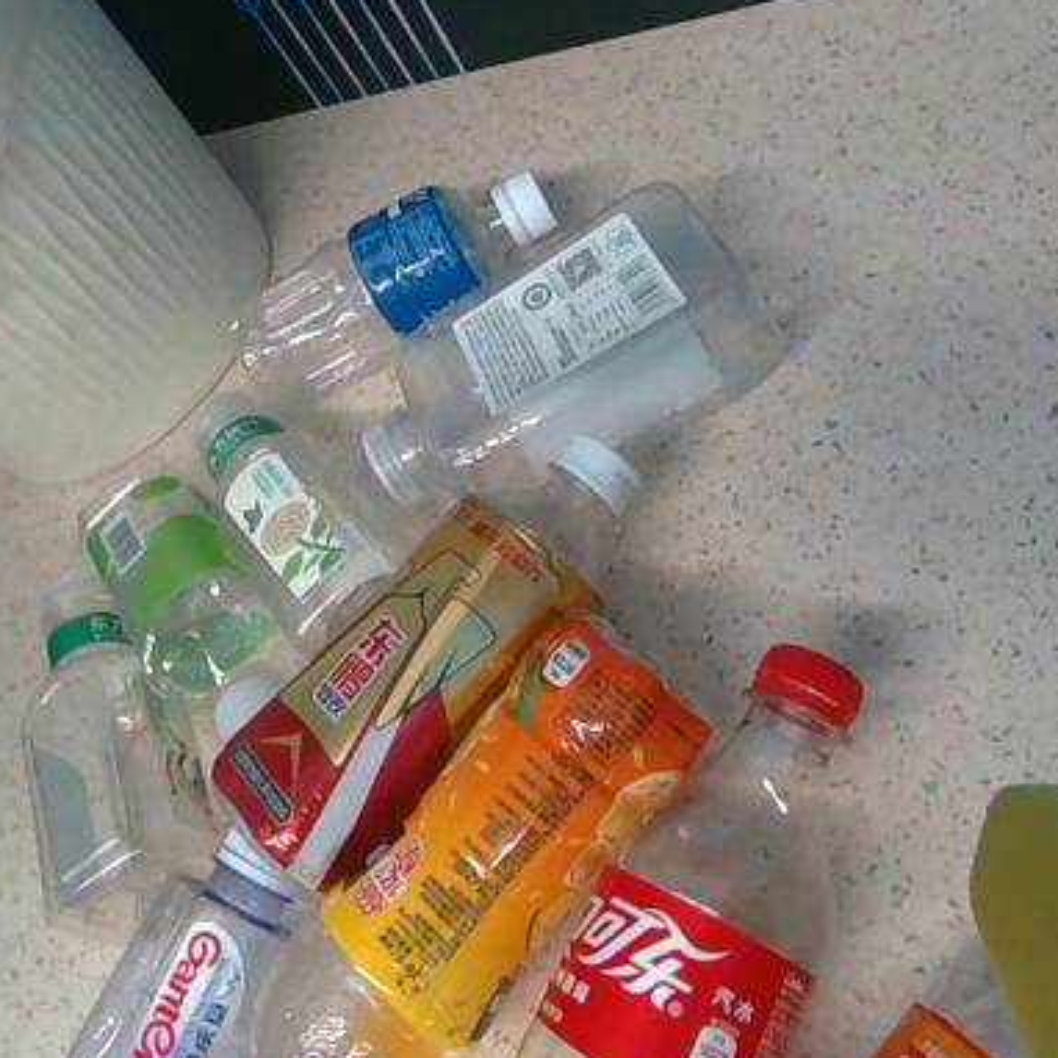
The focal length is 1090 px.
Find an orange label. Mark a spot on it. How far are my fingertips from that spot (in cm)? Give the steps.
Where the fingertips would meet: at (432, 843), depth ≈ 9.3 cm
Orange label: at (574, 754), depth ≈ 31.7 cm
Forward = object depth - fingertip depth = 31.7 - 9.3 = 22.4 cm
Right of the fingertips ≈ 4.5 cm
Down from the fingertips ≈ 5.7 cm
Distance = sqrt(forward^2 + right^2 + down^2) = sqrt(22.4^2 + 4.5^2 + 5.7^2) = 23.5 cm
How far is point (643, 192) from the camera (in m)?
0.436
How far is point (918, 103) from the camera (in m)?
0.459
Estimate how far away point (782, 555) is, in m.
0.381
